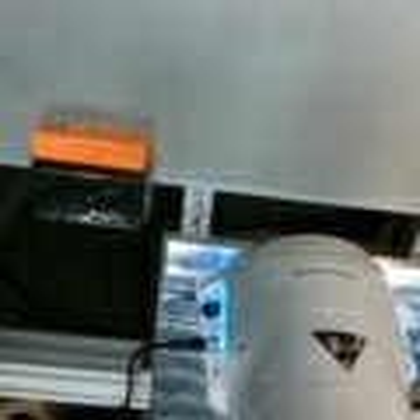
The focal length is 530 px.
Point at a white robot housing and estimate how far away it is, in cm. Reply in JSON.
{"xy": [309, 341], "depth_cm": 34.6}
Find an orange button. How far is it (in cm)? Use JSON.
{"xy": [89, 145], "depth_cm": 27.1}
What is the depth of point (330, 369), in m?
0.326
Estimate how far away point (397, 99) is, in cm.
26.9
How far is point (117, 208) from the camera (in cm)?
28.3
